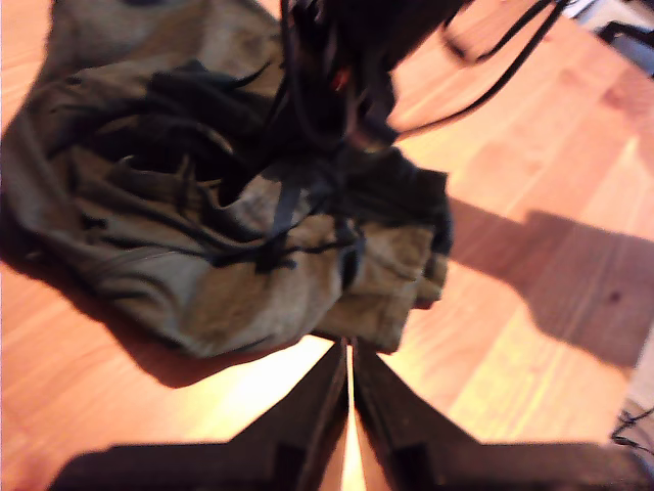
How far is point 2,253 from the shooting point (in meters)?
0.235

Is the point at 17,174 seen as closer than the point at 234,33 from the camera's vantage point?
Yes

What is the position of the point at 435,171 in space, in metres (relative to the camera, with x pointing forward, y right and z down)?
(0.327, 0.069, -0.059)

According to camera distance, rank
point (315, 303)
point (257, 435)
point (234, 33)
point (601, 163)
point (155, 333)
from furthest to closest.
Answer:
point (601, 163)
point (234, 33)
point (315, 303)
point (155, 333)
point (257, 435)

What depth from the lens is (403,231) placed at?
0.992 feet

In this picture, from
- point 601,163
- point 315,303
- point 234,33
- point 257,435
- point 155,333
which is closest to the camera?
point 257,435

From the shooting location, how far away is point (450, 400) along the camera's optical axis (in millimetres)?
267

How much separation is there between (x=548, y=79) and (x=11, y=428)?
1.622 ft

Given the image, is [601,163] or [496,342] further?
[601,163]

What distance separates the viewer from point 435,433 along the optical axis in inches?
3.19

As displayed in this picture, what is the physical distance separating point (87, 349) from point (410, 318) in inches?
6.94

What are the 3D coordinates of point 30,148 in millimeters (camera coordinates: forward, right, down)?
(234, -155, -53)

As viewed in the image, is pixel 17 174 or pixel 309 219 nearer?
pixel 17 174

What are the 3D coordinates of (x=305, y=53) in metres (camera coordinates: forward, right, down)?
(0.217, -0.016, -0.094)

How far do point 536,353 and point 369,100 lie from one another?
0.202 metres

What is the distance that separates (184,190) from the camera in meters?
0.252

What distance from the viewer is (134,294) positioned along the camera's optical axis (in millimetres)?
216

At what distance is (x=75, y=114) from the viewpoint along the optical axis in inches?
9.25

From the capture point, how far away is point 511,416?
0.273 m

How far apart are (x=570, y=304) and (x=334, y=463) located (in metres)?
0.282

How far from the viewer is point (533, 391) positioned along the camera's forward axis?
11.25 inches

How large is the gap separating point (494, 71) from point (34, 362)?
0.423 m

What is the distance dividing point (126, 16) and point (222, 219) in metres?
0.171
